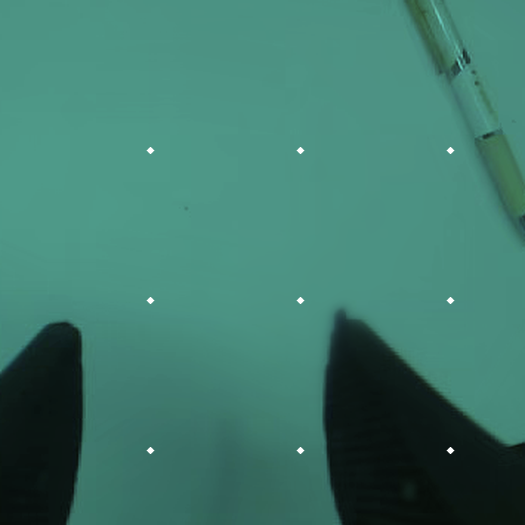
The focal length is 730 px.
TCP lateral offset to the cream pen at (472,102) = right: 124 millimeters
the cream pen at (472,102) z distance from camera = 332 millimeters
